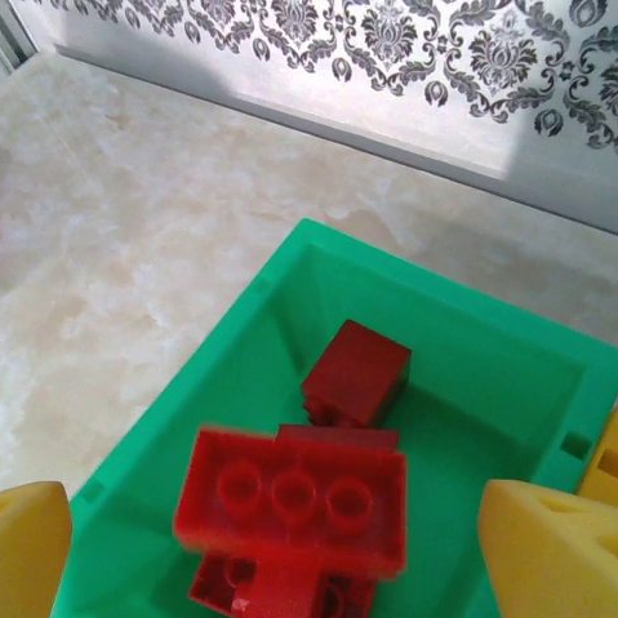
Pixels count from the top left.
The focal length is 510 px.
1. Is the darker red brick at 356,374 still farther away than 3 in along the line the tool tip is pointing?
Yep.
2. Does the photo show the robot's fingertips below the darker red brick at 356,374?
Yep.
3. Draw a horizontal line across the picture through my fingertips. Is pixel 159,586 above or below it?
Below.
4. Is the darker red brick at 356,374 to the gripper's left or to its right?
right
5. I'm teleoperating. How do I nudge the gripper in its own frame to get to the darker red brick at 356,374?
Right 1.4 in, down 1.6 in, forward 4.3 in.
